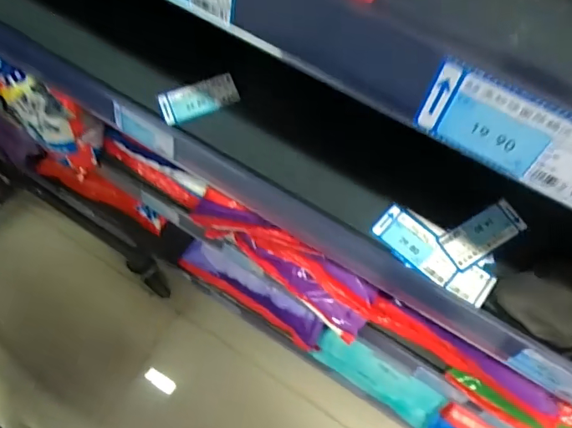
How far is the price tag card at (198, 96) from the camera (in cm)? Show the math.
Edges: (160, 111), (236, 87)
Physical span ≈ 8.5 cm
Span in pixels = sqrt((236 - 160)^2 + (111 - 87)^2) = 80 px
Focal length ≈ 490 px
Distance from the camera = focal length * physical span / span in pixels = 490 * 8.5 / 80 = 52.1 cm
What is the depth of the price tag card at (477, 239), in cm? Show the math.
Edges: (448, 256), (515, 211)
Physical span ≈ 7.6 cm
Span in pixels = sqrt((515 - 448)^2 + (256 - 211)^2) = 81 px
Distance from the camera = focal length * physical span / span in pixels = 490 * 7.6 / 81 = 46.0 cm
